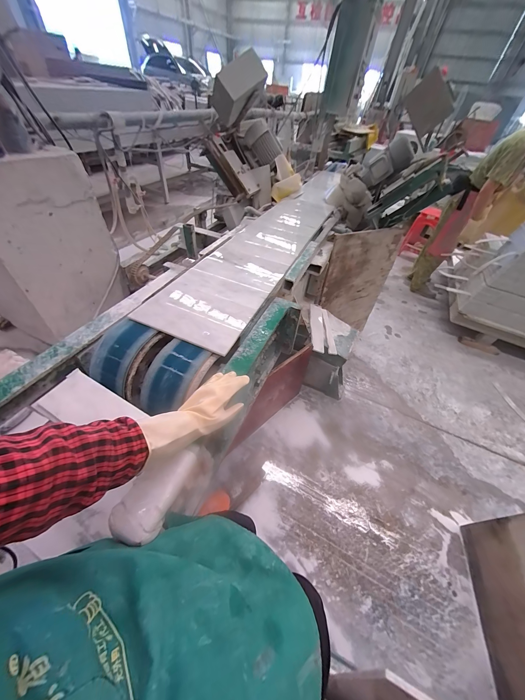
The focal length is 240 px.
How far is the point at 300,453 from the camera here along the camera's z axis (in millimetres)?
1184

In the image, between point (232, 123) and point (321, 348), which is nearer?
point (321, 348)

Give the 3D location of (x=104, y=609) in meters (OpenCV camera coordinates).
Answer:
(-0.207, 0.339, 0.311)

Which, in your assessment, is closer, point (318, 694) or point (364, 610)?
point (318, 694)

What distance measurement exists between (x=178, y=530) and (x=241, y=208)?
156.0 centimetres

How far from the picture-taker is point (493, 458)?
1214 millimetres

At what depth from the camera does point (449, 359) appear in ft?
5.52

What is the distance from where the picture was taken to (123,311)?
716mm

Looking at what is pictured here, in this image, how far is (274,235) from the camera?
3.749 feet

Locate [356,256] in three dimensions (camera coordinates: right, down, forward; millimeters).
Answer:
(500, -492, 1262)

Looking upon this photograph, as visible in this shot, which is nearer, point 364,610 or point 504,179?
point 364,610

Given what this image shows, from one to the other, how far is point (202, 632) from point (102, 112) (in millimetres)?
2433

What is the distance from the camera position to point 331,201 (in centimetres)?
144.2

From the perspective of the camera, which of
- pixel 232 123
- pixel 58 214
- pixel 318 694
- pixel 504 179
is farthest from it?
pixel 504 179

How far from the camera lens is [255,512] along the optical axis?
1006mm

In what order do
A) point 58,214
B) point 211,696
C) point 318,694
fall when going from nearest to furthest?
1. point 211,696
2. point 318,694
3. point 58,214

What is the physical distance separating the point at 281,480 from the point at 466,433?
105.8 cm

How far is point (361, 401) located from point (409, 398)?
0.941 feet

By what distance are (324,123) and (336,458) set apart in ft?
7.97

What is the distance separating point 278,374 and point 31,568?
82.7cm

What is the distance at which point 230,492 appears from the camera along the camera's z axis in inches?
35.82

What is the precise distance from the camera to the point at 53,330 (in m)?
1.34

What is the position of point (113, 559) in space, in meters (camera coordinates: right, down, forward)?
(-0.210, 0.295, 0.337)
